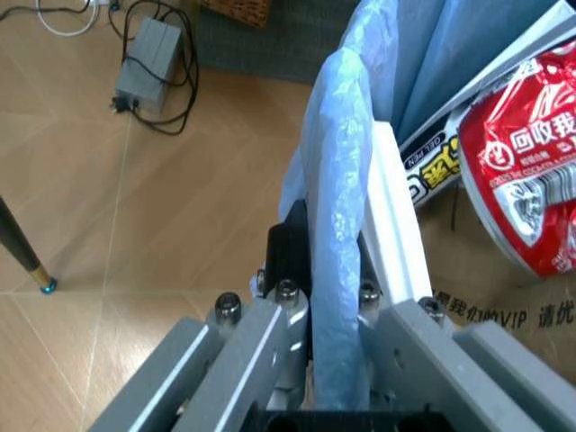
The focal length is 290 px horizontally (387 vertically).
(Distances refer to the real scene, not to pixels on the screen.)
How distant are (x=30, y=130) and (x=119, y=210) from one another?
31.6 cm

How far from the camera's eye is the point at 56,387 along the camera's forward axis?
647mm

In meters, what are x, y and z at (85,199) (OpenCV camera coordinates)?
(-0.539, -0.038, 0.786)

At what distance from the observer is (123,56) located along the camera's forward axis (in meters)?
0.954

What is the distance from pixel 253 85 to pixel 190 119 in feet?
0.789

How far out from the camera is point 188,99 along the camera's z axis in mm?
953

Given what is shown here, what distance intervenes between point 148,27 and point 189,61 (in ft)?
0.477

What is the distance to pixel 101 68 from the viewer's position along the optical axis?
923mm

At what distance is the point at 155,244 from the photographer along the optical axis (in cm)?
78.9

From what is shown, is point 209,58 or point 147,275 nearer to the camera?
point 147,275

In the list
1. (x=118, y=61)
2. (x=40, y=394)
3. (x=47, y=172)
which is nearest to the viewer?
(x=40, y=394)

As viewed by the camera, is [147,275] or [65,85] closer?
[147,275]

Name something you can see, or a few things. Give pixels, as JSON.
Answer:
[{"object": "light-blue bag liner", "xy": [337, 271]}]

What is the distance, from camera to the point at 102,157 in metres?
0.834

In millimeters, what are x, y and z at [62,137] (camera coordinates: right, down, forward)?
(-634, -173, 830)

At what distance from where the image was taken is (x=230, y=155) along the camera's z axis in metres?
0.921

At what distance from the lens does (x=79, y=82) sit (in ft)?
2.937

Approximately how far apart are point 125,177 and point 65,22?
0.494 metres
